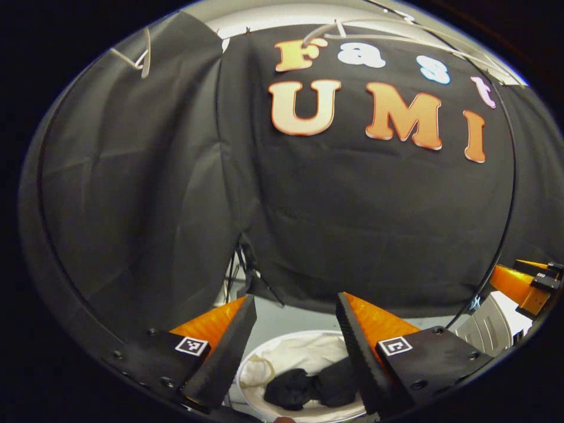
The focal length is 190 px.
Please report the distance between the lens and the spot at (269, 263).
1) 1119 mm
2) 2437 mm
1) 1119 mm
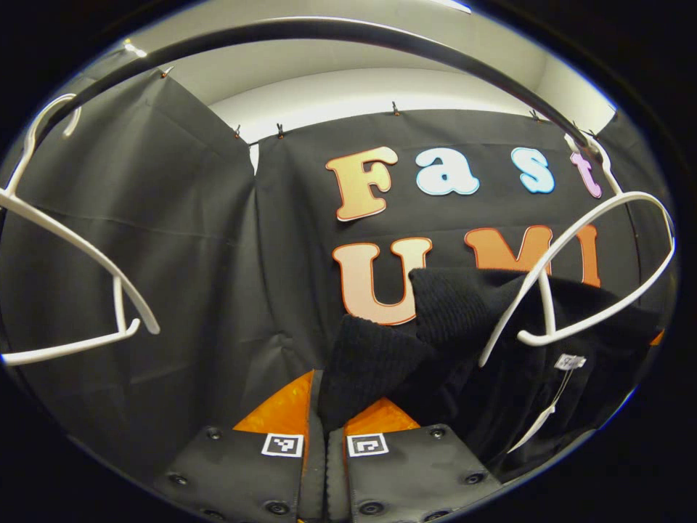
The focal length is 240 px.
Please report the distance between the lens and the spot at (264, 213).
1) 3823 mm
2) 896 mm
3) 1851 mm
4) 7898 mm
2) 896 mm
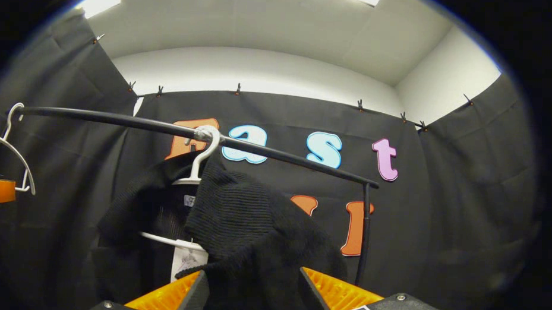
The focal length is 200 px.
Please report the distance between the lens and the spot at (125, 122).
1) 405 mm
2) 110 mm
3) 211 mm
3) 211 mm
